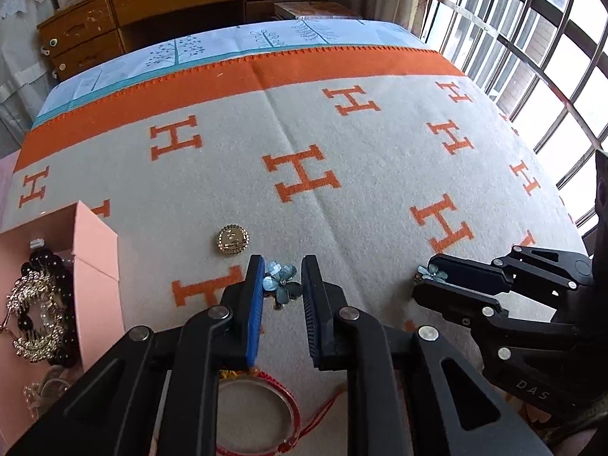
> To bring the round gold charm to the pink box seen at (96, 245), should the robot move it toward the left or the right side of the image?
left
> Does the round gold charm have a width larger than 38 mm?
No.
